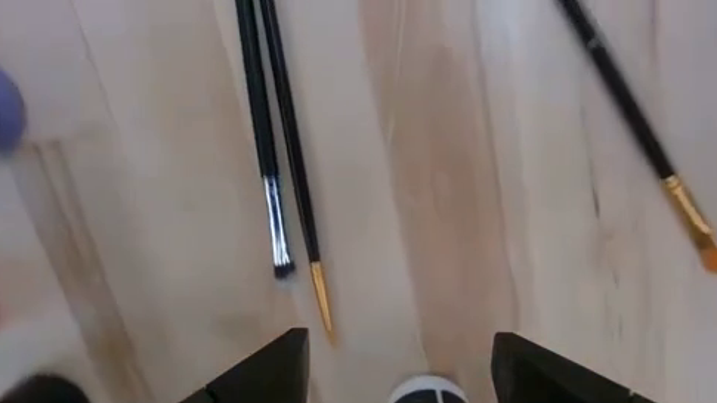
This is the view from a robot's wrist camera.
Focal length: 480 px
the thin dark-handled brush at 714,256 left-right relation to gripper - Right.
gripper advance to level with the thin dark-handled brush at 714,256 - 6 cm.
